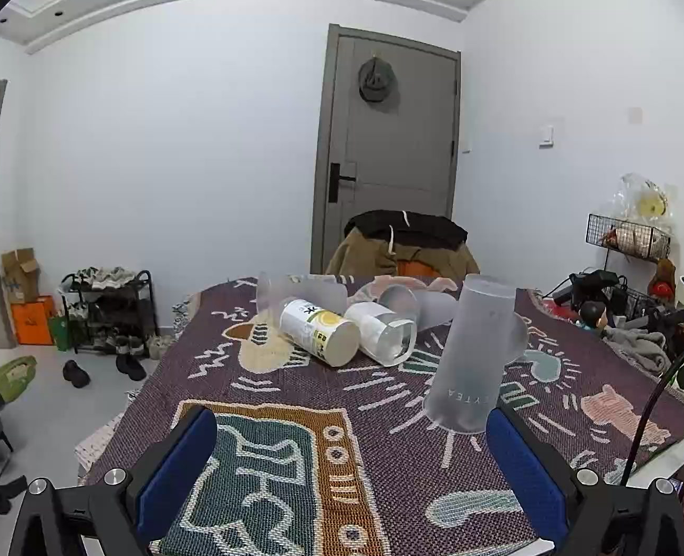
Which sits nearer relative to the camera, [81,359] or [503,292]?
[503,292]

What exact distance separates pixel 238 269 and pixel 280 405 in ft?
5.63

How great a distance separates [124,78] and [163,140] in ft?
1.97

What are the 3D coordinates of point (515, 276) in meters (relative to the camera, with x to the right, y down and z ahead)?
(0.829, -0.023, 1.396)

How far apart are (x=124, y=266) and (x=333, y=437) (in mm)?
2068

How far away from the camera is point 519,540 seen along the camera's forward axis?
157mm

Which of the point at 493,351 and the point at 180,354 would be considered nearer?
the point at 493,351

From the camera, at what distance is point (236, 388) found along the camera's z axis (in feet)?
1.14

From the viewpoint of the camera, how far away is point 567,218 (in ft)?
3.47

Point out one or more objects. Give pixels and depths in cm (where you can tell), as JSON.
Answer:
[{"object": "jacket", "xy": [405, 247], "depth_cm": 132.6}, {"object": "black cable", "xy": [662, 379]}, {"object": "tall frosted plastic cup", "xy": [470, 352], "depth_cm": 28.5}, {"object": "white printed cup", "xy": [318, 329], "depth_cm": 40.9}]

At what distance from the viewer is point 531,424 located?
299 mm

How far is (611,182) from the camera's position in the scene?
31.85 inches

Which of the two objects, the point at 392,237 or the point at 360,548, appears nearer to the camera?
the point at 360,548

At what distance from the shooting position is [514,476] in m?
0.07

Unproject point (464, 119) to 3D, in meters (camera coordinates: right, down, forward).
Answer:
(0.775, -1.047, 1.810)

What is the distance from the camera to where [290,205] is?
1883mm

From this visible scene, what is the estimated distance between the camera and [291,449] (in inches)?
10.39

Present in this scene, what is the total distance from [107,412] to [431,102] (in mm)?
2569
